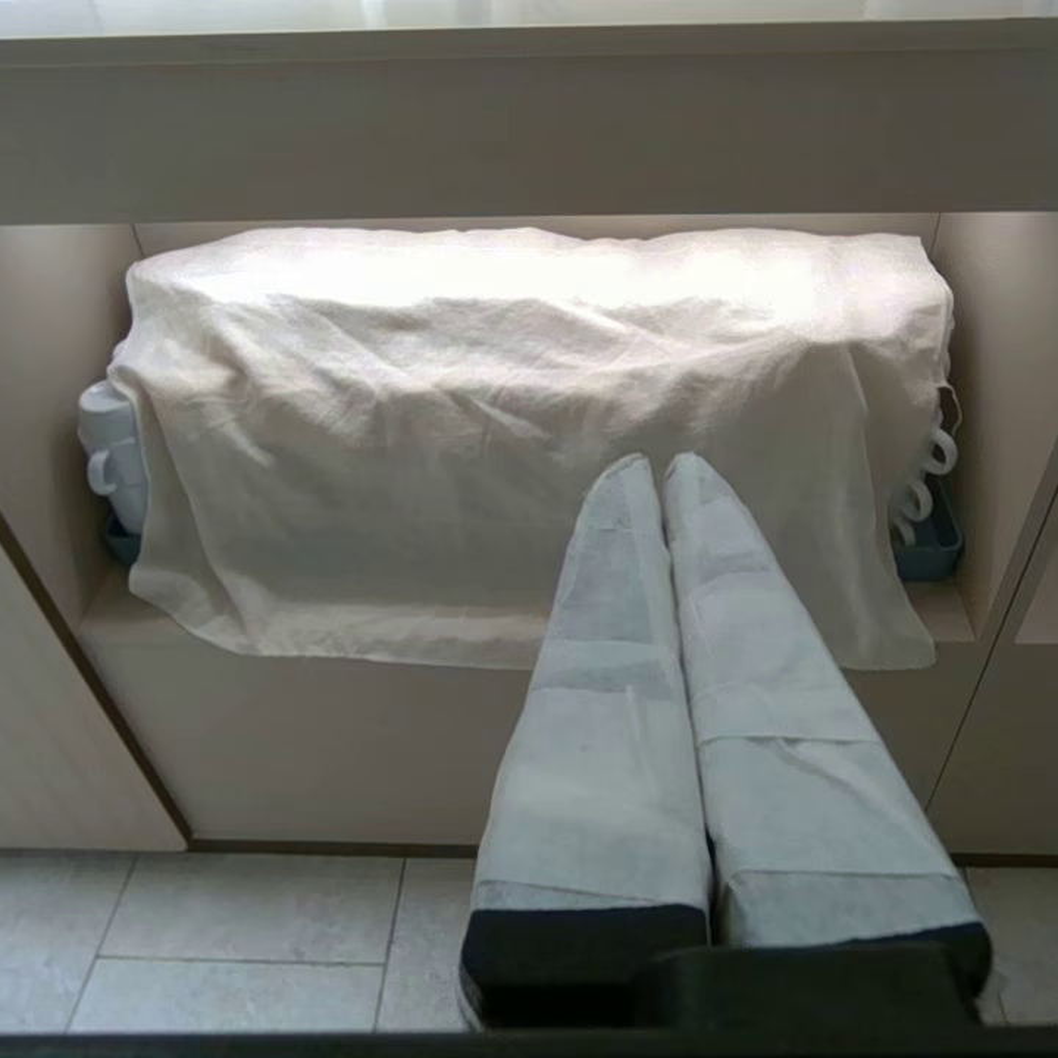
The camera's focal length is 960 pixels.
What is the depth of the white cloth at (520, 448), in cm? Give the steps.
True size ≈ 67.4 cm
Opposite edges: (144, 448), (927, 448)
Size in pixels = 927 - 144 = 783 px
Distance = focal length * true size / size in pixels = 960 * 67.4 / 783 = 82.6 cm
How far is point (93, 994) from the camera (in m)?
1.04
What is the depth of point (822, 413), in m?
0.78
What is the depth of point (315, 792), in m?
1.04
